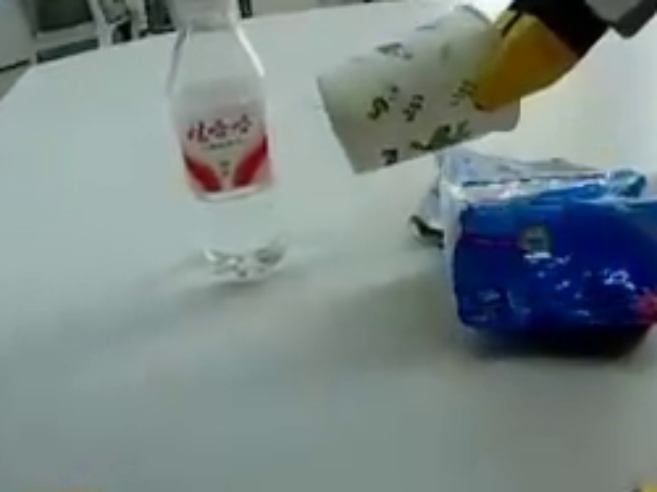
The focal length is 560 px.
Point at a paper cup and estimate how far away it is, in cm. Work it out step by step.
Pixel: (400, 98)
Edges: (328, 119), (481, 70)
Span in pixels = sqrt((481 - 328)^2 + (119 - 70)^2) = 161 px
Real span: about 7.0 cm
Distance from the camera = focal length * real span / span in pixels = 560 * 7.0 / 161 = 24.3 cm
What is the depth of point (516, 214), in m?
0.284
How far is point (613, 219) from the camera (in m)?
0.279
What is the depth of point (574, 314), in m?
0.262
